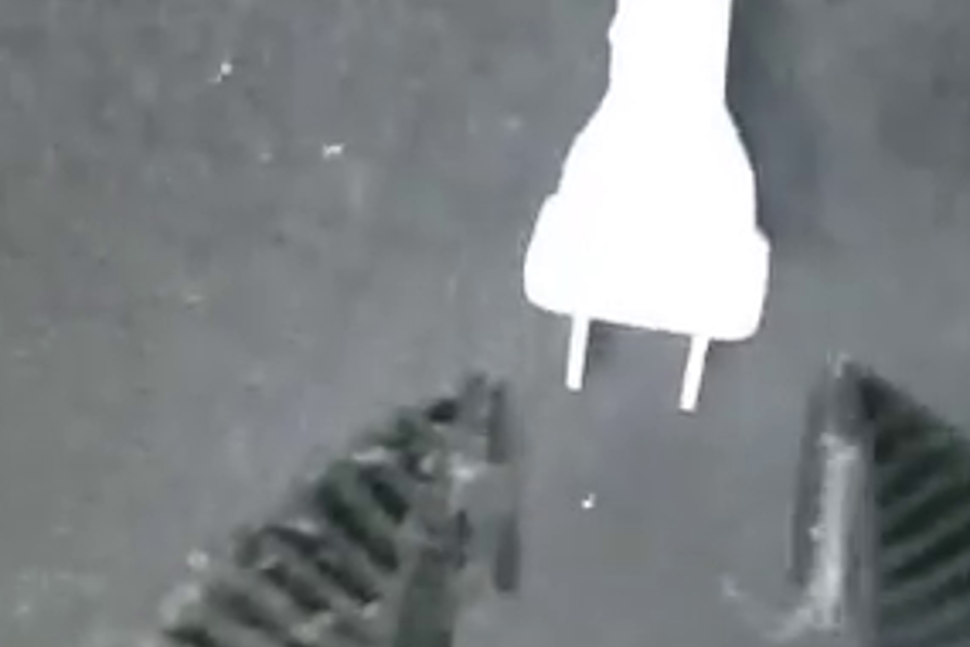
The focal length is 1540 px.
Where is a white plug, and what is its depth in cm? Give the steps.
Location: (644, 240)
Opposite edges: (568, 153), (754, 197)
Apparent span = √((754 − 568)² + (197 − 153)²) = 191 px
Actual span ≈ 2.0 cm
Distance = focal length × actual span ÷ apparent span = 1540 × 2.0 ÷ 191 = 16.1 cm
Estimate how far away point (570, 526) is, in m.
0.189
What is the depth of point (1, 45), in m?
0.160
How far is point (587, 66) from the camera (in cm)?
15.5
